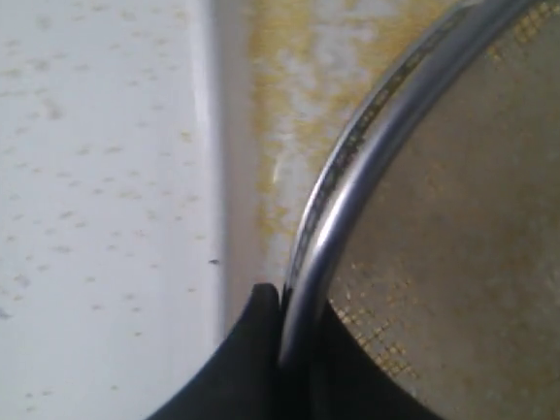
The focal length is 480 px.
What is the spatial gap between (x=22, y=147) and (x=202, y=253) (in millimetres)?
75

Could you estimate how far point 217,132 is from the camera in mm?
173

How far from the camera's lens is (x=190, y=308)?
190 millimetres

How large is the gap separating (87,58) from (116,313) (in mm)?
96

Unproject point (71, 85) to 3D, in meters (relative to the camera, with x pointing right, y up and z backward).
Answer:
(-0.074, 0.044, -0.169)

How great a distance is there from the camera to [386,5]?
6.57 inches

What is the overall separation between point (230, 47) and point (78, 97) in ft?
0.189

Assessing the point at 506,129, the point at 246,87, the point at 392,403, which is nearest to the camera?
the point at 392,403

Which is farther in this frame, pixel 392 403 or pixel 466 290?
pixel 466 290

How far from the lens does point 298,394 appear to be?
0.086m

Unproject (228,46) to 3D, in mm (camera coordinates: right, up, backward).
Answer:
(-18, 57, -165)

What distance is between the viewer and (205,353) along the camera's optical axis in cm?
19.2

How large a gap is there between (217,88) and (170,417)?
0.127m

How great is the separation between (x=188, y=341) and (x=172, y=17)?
123 millimetres

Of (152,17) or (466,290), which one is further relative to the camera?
(152,17)

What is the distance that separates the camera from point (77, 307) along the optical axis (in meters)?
0.185

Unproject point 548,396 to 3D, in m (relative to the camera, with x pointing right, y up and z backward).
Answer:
(0.079, -0.054, -0.143)

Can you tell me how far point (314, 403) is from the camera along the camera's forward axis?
71 millimetres

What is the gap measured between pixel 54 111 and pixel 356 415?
15.2cm

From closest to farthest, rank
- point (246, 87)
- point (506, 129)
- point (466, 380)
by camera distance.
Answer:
point (506, 129) → point (466, 380) → point (246, 87)

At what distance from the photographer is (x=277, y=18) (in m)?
0.164

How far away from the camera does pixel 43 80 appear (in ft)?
0.551

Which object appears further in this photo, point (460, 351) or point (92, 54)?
point (92, 54)
